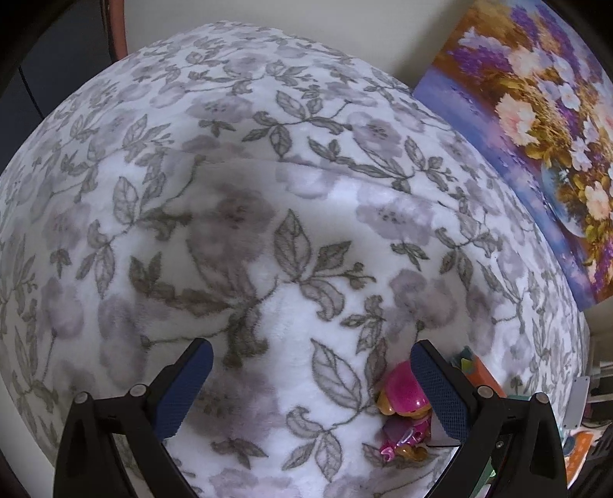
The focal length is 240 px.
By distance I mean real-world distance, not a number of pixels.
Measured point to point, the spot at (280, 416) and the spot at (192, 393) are 2.8 in apart.
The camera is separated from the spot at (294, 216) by 6.7 in.
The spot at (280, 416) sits 4.7 in from the camera.
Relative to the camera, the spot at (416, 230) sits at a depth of 7.5 in.
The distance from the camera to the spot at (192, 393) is 3.0 in.
